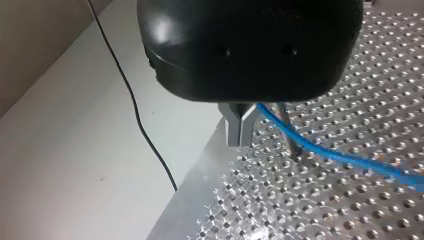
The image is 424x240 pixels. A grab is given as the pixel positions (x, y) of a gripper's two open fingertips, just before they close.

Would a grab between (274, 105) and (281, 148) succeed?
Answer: Yes

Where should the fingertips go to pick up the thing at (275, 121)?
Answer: [[267, 126], [360, 118]]

